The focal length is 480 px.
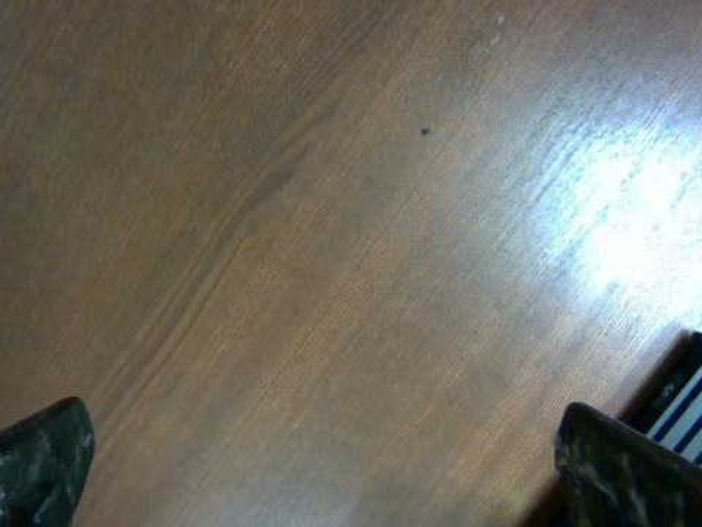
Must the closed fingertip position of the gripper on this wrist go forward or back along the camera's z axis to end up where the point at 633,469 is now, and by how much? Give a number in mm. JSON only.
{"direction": "back", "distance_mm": 20}

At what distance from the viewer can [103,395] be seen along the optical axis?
1.080ft

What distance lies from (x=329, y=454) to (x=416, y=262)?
15.8 cm

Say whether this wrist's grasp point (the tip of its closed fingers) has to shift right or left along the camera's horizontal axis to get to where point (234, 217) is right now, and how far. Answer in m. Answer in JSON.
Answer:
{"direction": "left", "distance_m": 0.073}

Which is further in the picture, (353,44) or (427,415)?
(427,415)

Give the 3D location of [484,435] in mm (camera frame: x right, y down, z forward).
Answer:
(102, 132, 370)

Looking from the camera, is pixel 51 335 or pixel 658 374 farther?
pixel 658 374

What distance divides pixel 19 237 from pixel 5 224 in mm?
12

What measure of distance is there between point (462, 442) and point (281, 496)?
14.5cm

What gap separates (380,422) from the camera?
35.8 cm

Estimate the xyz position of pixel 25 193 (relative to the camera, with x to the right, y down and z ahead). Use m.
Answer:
(-0.215, -0.046, 0.299)

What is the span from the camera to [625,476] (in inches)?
3.04

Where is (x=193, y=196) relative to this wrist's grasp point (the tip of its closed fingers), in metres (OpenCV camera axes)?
(-0.100, -0.079, 0.218)

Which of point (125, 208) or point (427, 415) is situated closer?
point (125, 208)

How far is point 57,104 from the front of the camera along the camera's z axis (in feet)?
0.959

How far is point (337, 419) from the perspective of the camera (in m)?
0.353

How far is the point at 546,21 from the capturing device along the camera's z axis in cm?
31.9

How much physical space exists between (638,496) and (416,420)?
0.976 feet

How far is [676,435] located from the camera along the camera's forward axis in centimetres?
36.5

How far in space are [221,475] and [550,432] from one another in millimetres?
255

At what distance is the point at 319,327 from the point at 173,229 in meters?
0.122

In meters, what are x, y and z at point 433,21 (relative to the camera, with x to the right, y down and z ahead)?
(0.053, -0.158, 0.311)

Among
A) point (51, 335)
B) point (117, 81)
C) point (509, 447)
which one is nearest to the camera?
point (117, 81)

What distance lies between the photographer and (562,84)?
0.328 m

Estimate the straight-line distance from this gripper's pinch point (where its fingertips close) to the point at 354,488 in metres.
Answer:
0.304

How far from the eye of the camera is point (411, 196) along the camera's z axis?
1.082ft

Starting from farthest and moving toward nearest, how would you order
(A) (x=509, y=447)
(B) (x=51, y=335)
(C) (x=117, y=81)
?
(A) (x=509, y=447) → (B) (x=51, y=335) → (C) (x=117, y=81)
